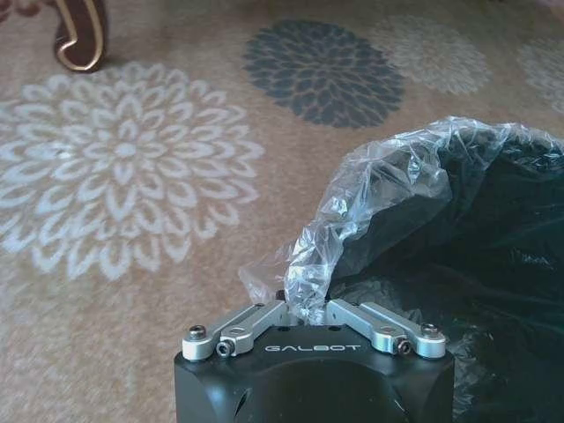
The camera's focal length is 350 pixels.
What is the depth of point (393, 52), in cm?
87.2
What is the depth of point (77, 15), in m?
0.551
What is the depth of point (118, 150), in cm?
56.1
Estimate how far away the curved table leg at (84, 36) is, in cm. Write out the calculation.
True size ≈ 8.6 cm
Edges: (56, 36), (106, 36)
Apparent size = 106 − 56 = 50 px
Depth = focal length × true size / apparent size = 350 × 8.6 / 50 = 60.2 cm
